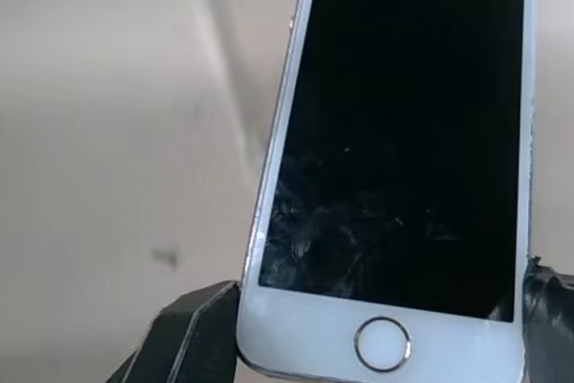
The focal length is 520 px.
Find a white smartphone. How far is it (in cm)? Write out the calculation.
Position in the image: (384, 270)
Edges: (266, 162), (530, 171)
Span in pixels = sqrt((530 - 266)**2 + (171 - 162)**2) = 264 px
Actual span ~ 5.4 cm
Depth = focal length * actual span / span in pixels = 520 * 5.4 / 264 = 10.6 cm
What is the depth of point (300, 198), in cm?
10.2
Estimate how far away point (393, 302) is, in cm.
9.7
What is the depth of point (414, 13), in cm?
11.4
